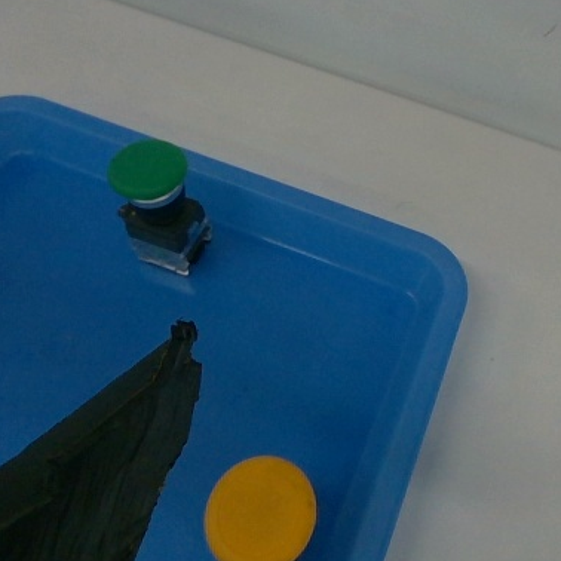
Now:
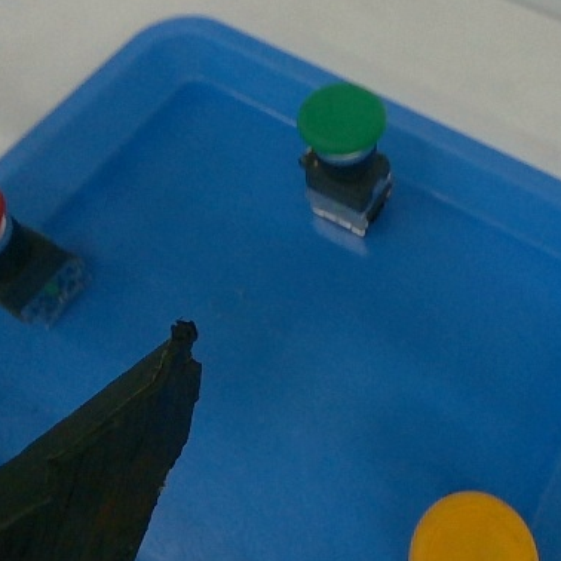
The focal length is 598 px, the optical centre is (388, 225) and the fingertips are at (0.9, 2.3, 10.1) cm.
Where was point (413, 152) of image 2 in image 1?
[231, 199]
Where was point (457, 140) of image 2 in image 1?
[269, 185]
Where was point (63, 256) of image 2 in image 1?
out of view
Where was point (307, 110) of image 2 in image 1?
[116, 164]
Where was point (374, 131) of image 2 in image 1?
[177, 176]
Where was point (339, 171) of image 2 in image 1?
[151, 216]
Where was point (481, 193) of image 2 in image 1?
[291, 228]
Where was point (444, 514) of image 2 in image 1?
[233, 478]
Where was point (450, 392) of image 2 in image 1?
[268, 403]
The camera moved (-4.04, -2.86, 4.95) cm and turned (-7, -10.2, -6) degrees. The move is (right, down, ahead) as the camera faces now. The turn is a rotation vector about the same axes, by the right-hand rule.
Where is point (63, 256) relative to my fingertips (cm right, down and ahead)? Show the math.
Same point in image 1: out of view, so can't triangulate
Estimated depth: about 27.4 cm
Right of the camera = (x - centre x) * depth / focal length = (63 - 388) * 27.4 / 598 = -14.9 cm
Down from the camera = (y - centre y) * depth / focal length = (256 - 225) * 27.4 / 598 = 1.4 cm
From the fingertips = (right, down, depth) - fingertips = (-14.9, 1.4, 27.4) - (0.9, 2.3, 10.1) = (-15.8, -0.9, 17.3) cm
Between the fingers? no
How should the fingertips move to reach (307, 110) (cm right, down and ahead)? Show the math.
Same point in image 1: (116, 164)
Lens distortion: small
With the camera's turn undone = (116, 164) rotated by (7, 10.2, 6) degrees = (243, 73)
Shift in x = 243 - 307 = -64 px
Pixels from centre = 243 - 388 = -145 px
Depth = (focal length * move right - pixels from centre * move ahead) / shift = (598 * (-4.04) - (-145) * 4.95) / (-64) = (-2415.92 - (-717.75)) / (-64) = -1698.17 / (-64) = 26.5 cm
Right of the camera = (x - centre x) * depth / focal length = (307 - 388) * 26.5 / 598 = -3.6 cm
Down from the camera = (y - centre y) * depth / focal length = (110 - 225) * 26.5 / 598 = -5.1 cm
From the fingertips = (right, down, depth) - fingertips = (-3.6, -5.1, 26.5) - (0.9, 2.3, 10.1) = (-4.5, -7.4, 16.4) cm
Between the fingers? no
